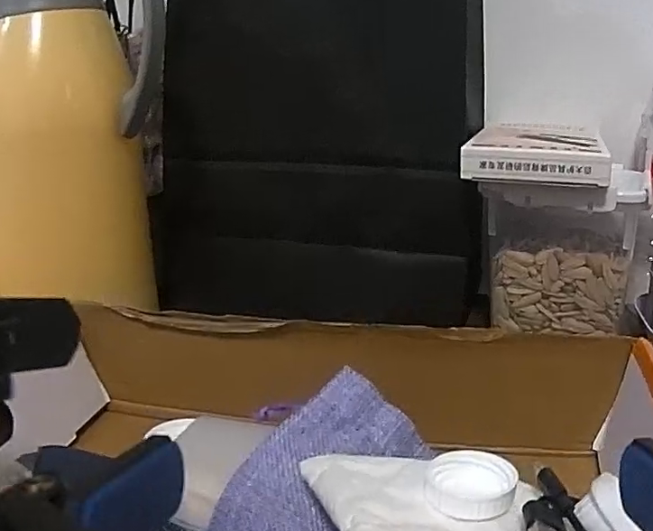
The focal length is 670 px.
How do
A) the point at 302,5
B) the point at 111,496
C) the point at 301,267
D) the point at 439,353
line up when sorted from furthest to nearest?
the point at 301,267, the point at 302,5, the point at 439,353, the point at 111,496

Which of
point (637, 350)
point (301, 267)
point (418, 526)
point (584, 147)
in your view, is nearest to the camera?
point (418, 526)

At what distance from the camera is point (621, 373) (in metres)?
0.311

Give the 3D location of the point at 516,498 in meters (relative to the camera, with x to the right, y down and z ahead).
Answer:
(0.057, 0.072, 0.192)

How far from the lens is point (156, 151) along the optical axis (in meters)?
0.551

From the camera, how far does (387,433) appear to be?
0.894 feet

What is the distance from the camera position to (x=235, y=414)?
375 millimetres

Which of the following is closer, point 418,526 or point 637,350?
point 418,526

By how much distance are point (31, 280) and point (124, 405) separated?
0.116 metres

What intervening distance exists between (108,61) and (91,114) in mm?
42

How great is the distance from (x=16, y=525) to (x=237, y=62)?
478mm

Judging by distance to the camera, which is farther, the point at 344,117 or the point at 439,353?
the point at 344,117

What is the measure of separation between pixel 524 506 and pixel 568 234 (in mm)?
289

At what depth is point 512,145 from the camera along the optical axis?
42.4cm

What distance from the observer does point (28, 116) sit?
407mm

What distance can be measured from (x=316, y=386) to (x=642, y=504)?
0.249 meters

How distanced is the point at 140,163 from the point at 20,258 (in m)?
0.112

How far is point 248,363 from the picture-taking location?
1.188ft

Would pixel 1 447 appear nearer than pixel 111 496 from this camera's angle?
No

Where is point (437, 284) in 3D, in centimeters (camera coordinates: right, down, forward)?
(8.2, 1.4, 48.9)

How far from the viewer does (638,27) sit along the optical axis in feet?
1.632

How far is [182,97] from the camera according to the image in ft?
1.756

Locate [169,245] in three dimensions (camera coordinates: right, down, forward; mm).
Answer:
(-136, -18, 568)
